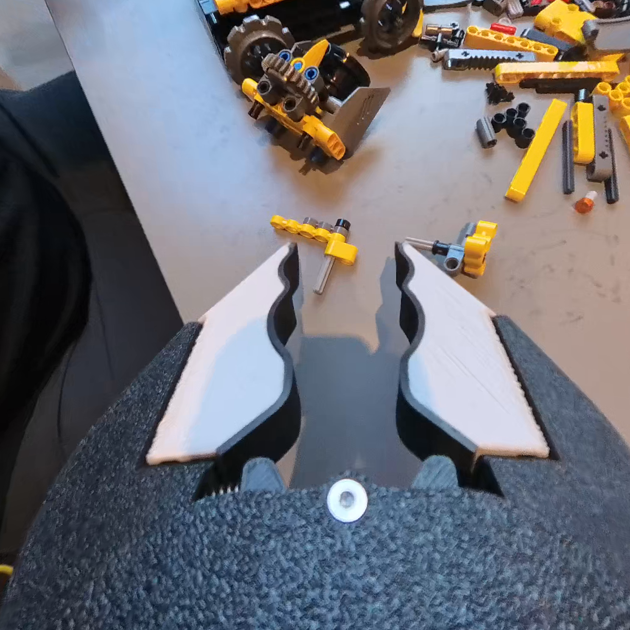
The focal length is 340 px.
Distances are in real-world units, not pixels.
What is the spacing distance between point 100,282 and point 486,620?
31.4 cm

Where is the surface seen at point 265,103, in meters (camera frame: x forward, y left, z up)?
(0.163, 0.024, 0.105)

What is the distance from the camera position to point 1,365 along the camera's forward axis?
243mm

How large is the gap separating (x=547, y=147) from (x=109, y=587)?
225 millimetres

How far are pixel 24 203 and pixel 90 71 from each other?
11.7 cm

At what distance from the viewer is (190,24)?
0.22 meters

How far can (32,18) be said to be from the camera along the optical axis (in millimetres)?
1248

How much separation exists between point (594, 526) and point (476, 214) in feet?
0.49

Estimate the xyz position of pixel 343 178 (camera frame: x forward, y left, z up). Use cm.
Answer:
(18.1, -1.6, 7.6)

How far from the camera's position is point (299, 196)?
181mm

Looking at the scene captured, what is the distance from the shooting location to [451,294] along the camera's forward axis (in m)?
0.10

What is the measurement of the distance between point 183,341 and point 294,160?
0.14 meters

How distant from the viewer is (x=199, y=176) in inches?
7.53

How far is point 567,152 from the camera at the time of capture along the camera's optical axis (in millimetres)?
164

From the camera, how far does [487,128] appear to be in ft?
0.56

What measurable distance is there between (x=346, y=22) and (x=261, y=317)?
21.4 centimetres

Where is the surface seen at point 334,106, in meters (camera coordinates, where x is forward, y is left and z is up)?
(0.158, -0.010, 0.103)

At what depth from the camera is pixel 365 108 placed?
0.16 meters
